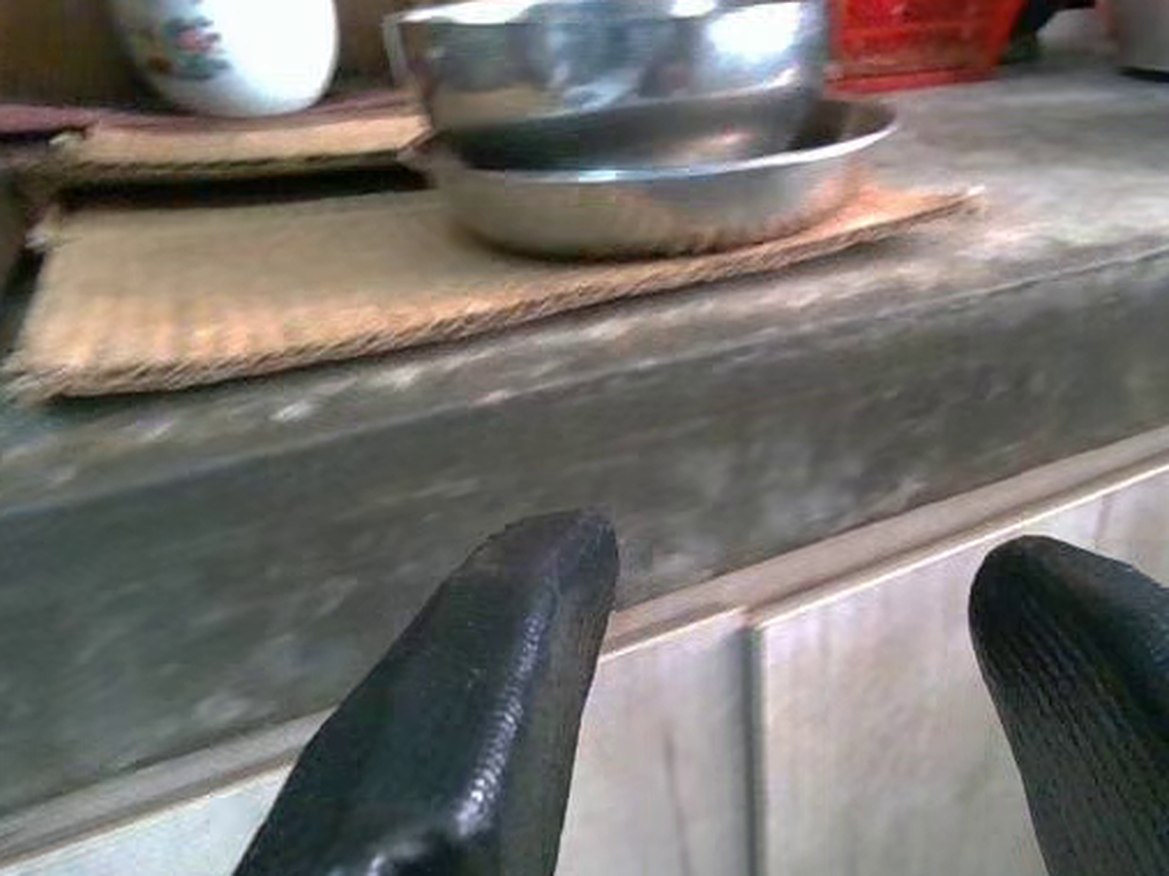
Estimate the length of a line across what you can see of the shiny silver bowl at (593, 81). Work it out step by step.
Real span ≈ 12.6 cm
Opposite edges: (418, 88), (821, 72)
Span in the image = √((821 − 418)² + (88 − 72)²) = 403 px
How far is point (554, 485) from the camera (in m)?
0.241
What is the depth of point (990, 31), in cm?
66.3
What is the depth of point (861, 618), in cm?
31.8
